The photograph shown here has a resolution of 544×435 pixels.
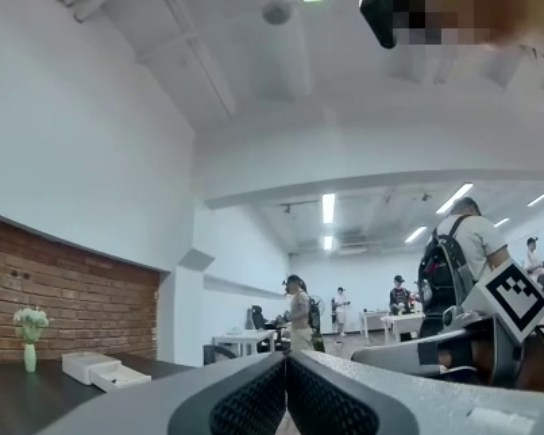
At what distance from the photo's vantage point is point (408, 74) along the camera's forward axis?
6.457ft

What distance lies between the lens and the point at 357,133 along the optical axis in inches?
74.75

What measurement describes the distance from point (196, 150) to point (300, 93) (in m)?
1.374

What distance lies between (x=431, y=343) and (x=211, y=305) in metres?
2.732

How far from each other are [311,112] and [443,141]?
55.67 inches

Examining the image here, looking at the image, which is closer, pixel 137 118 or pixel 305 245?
pixel 137 118

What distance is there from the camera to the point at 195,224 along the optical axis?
6.061 ft

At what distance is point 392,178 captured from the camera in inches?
67.00

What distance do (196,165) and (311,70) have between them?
168.1 cm

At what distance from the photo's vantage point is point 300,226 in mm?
5079

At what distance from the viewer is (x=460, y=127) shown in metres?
1.636

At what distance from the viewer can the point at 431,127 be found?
1722 mm

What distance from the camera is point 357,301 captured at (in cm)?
485.6

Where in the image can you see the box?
(103, 369)

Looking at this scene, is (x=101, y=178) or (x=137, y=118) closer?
(x=101, y=178)

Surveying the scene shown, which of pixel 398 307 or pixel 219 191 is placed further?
pixel 398 307

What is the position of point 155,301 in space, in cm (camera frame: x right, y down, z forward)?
(-104.8, 72.2, 159.9)

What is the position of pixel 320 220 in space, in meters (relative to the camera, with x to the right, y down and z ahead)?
(1.164, 0.069, 4.817)
